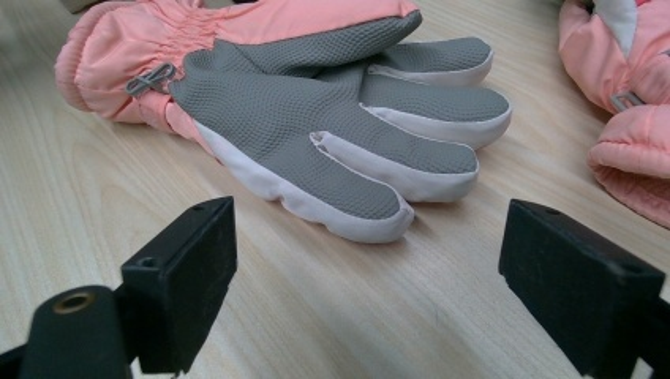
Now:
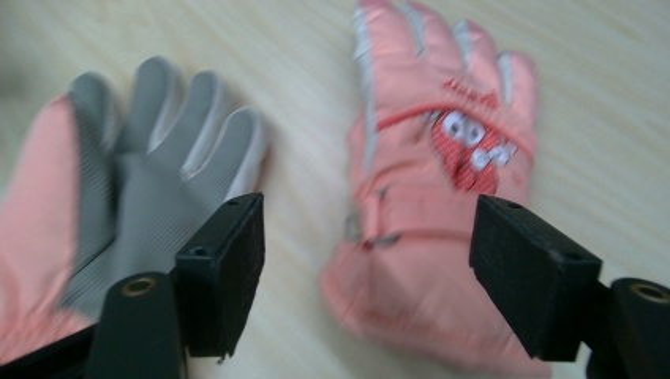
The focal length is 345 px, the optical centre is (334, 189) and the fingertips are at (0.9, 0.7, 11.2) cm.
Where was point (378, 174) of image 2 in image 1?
[651, 42]
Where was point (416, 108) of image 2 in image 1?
out of view
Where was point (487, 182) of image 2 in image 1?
out of view
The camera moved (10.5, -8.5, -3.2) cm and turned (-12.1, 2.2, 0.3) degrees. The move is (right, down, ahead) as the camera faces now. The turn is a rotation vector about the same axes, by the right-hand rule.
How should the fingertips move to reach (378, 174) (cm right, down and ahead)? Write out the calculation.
Match in image 1: (651, 42)
Lens distortion: small
Corrected for the turn = (651, 42) rotated by (12.1, -2.2, -0.3) degrees = (663, -48)
Shift in x = 663 - 378 = 285 px
Pixels from centre = 663 - 334 = 329 px
Depth = (focal length * move right - pixels from centre * move ahead) / shift = (345 * 10.5 - 329 * (-3.2)) / 285 = (3622.5 - (-1052.8)) / 285 = 4675.3 / 285 = 16.4 cm
Right of the camera = (x - centre x) * depth / focal length = (378 - 334) * 16.4 / 345 = 2.1 cm
Down from the camera = (y - centre y) * depth / focal length = (174 - 189) * 16.4 / 345 = -0.7 cm
Offset = (right, down, depth) - fingertips = (2.1, -0.7, 16.4) - (0.9, 0.7, 11.2) = (1.2, -1.4, 5.2) cm
Is that point where the fingertips would close? no
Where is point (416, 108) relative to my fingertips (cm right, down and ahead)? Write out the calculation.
Match in image 1: out of view, so can't triangulate
Estimated depth: about 16.1 cm
Right of the camera = (x - centre x) * depth / focal length = (416 - 334) * 16.1 / 345 = 3.8 cm
Down from the camera = (y - centre y) * depth / focal length = (108 - 189) * 16.1 / 345 = -3.8 cm
Offset = (right, down, depth) - fingertips = (3.8, -3.8, 16.1) - (0.9, 0.7, 11.2) = (2.9, -4.5, 4.9) cm
Is that point where the fingertips would close? no
